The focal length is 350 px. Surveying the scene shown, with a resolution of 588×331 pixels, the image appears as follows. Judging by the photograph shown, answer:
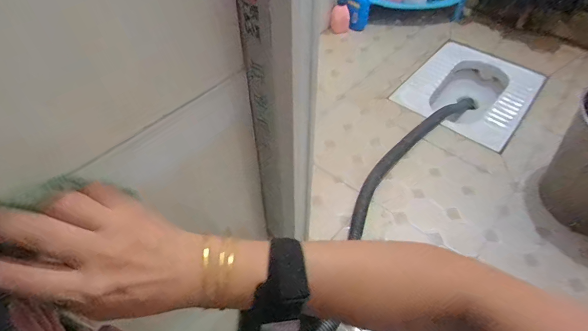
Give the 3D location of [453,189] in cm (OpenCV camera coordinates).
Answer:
(46.7, 7.0, 103.1)

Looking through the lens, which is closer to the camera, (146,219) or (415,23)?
(146,219)

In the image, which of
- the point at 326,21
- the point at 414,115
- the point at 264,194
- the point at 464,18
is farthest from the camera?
the point at 464,18

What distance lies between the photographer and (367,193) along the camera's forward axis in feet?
3.295

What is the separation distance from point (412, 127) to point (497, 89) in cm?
58.5

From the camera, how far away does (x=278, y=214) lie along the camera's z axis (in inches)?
18.61

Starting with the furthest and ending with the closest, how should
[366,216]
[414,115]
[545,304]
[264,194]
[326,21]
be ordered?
1. [326,21]
2. [414,115]
3. [366,216]
4. [264,194]
5. [545,304]

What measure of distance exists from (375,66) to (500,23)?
2.893 feet

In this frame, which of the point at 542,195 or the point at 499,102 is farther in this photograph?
the point at 499,102

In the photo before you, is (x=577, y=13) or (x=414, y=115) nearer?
(x=414, y=115)

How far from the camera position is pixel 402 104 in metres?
1.297

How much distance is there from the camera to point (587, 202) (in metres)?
0.886

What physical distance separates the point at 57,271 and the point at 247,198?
30.6 centimetres

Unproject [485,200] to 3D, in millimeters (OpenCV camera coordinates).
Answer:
(551, 100, 1008)

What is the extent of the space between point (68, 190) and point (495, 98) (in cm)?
166.9

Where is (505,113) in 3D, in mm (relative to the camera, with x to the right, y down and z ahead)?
(793, -194, 1322)

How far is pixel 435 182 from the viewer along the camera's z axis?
1.050 m

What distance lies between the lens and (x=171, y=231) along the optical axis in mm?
254

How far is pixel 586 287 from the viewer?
2.711 feet

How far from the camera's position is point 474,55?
155.9 centimetres

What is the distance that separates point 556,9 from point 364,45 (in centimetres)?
78.9

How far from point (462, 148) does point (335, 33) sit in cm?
72.1

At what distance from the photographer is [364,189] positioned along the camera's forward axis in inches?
39.82
